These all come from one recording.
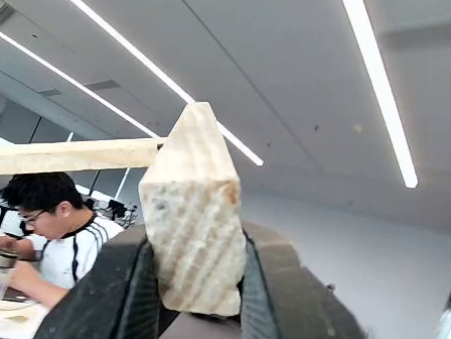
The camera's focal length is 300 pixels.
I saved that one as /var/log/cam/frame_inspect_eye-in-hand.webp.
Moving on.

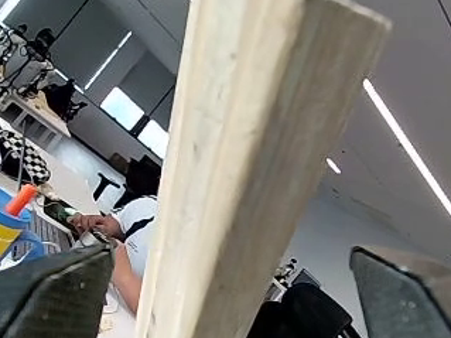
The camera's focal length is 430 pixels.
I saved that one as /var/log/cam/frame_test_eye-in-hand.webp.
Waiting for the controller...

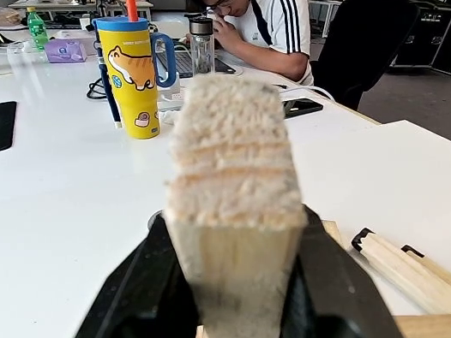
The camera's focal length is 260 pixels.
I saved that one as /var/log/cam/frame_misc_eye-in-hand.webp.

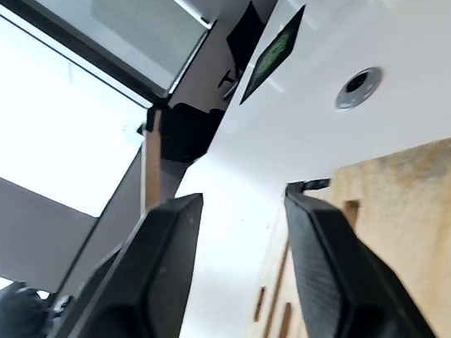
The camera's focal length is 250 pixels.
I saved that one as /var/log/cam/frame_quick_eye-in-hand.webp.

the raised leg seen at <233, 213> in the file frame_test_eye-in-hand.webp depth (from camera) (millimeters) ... 85
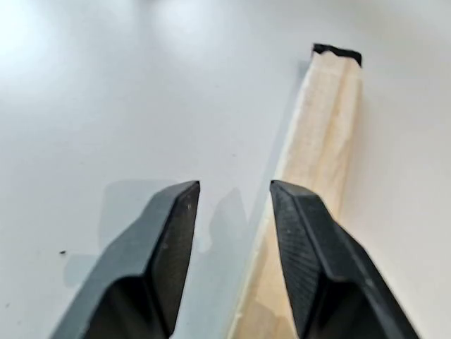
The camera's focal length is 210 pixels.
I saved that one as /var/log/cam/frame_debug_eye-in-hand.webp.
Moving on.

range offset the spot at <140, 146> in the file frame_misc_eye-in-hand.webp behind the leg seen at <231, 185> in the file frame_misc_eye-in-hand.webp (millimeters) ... 480
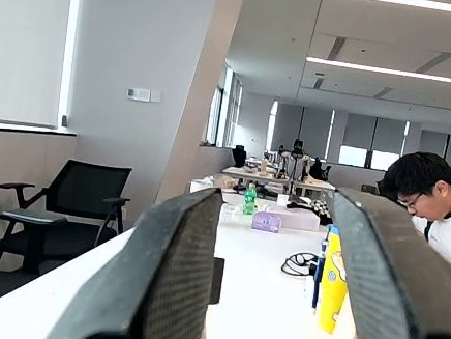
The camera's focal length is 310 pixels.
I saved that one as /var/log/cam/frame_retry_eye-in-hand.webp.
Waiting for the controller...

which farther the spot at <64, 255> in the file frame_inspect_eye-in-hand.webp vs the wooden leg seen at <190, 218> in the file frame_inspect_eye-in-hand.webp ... spot at <64, 255> in the file frame_inspect_eye-in-hand.webp
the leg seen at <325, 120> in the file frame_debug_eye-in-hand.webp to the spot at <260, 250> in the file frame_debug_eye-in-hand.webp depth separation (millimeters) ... 33
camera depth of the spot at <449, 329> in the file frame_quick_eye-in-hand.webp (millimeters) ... 95
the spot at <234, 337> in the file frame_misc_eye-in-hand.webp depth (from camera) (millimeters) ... 72
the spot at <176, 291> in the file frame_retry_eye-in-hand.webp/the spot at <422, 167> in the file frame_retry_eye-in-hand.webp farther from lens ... spot at <422, 167> in the file frame_retry_eye-in-hand.webp
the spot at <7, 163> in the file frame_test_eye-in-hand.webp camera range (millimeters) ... 1376
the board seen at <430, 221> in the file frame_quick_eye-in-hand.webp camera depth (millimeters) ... 126
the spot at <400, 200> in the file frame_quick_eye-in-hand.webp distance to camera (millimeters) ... 147
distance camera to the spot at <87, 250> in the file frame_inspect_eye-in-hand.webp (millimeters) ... 1036
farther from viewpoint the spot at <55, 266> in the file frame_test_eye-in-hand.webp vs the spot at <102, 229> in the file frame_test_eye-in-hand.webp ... spot at <102, 229> in the file frame_test_eye-in-hand.webp
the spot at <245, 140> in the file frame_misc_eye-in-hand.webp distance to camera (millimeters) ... 60
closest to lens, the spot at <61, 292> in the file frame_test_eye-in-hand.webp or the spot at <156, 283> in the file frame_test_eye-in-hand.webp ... spot at <61, 292> in the file frame_test_eye-in-hand.webp
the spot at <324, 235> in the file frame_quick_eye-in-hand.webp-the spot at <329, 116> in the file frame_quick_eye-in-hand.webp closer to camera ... spot at <324, 235> in the file frame_quick_eye-in-hand.webp
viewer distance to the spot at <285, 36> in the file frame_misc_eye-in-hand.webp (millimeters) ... 988
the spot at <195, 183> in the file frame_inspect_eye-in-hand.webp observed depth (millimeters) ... 75
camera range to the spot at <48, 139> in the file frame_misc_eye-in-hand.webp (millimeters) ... 558
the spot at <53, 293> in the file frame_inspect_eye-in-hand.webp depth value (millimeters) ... 907
